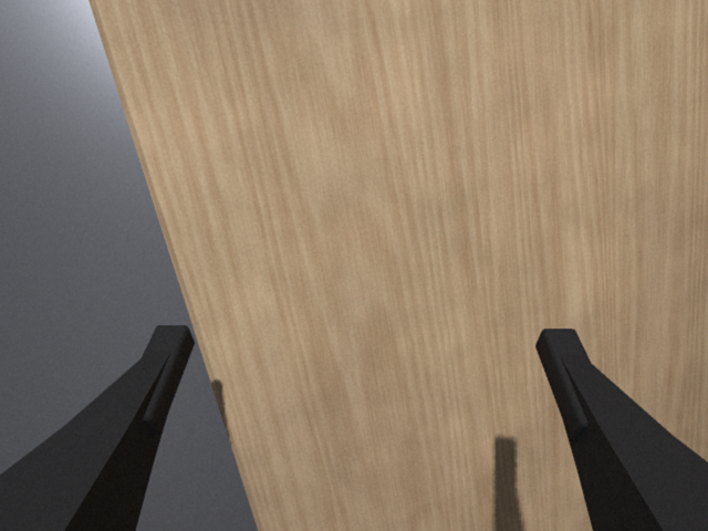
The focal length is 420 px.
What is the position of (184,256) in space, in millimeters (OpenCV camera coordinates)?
(-52, -3, 129)

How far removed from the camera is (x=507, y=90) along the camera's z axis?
5.56 inches

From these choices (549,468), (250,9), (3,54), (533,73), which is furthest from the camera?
(3,54)

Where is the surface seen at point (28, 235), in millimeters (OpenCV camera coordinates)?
(-610, -57, 791)

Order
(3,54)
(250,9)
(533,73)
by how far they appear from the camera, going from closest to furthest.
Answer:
(250,9) → (533,73) → (3,54)

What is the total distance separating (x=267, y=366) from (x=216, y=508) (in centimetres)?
107.8

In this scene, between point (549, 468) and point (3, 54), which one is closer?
point (549, 468)

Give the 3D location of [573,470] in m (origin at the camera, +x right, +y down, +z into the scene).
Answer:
(0.099, 0.093, 0.191)

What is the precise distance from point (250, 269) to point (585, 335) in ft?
0.450

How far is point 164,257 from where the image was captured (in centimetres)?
85.7

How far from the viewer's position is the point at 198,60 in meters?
0.118

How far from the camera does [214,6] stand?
116 millimetres

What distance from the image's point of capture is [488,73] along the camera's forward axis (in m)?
0.138

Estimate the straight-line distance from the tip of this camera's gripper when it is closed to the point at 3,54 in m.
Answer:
0.930

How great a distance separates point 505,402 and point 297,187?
12.0cm

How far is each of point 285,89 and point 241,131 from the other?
1.8cm

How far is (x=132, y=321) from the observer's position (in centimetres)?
87.1

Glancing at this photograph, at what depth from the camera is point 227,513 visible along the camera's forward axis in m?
1.030

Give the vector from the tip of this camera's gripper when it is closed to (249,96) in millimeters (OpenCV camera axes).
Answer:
(-33, -69, 6)

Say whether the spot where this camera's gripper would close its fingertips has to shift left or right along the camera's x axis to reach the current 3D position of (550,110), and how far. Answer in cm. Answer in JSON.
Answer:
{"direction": "right", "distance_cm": 6.6}

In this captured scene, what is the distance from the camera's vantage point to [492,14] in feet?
0.440

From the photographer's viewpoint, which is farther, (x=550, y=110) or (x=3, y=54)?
(x=3, y=54)

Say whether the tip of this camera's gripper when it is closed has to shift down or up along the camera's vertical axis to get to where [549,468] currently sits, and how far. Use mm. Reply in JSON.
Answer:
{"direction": "down", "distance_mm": 70}

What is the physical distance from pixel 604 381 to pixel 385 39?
0.366 ft

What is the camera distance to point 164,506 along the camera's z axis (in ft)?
3.233

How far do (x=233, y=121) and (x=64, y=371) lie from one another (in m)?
0.961
